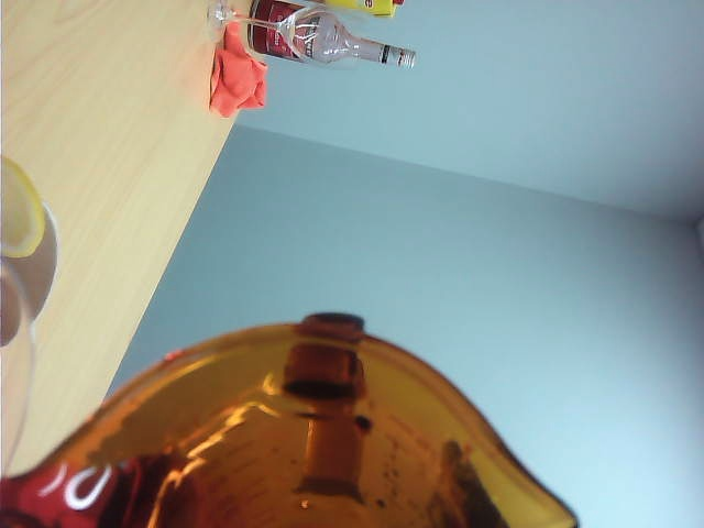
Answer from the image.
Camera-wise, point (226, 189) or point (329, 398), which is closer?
point (329, 398)
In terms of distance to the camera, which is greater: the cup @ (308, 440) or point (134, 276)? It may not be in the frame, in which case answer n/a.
point (134, 276)
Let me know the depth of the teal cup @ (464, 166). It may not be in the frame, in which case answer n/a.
n/a
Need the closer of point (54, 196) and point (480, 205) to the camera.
point (54, 196)
